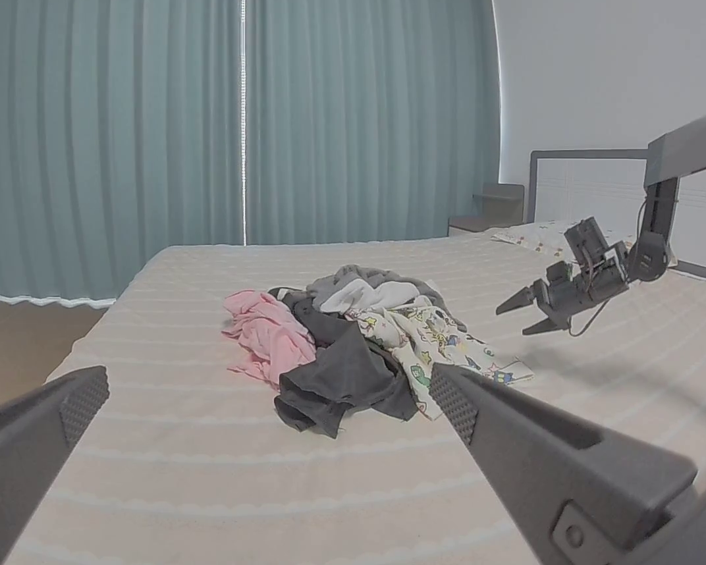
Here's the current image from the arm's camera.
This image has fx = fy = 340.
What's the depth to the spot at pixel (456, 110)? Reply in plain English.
It's 193 centimeters away.

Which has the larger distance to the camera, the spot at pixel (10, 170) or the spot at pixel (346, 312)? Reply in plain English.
Probably the spot at pixel (10, 170).

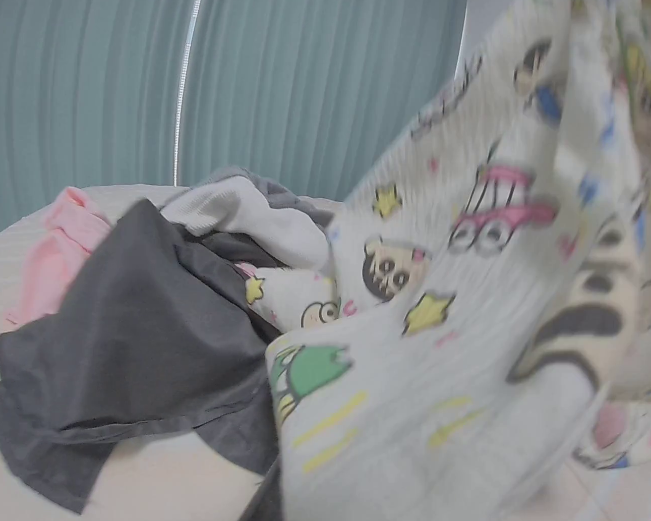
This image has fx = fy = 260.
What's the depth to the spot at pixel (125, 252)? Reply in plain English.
It's 10 centimeters away.

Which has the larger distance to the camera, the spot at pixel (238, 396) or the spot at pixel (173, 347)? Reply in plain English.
Probably the spot at pixel (238, 396).

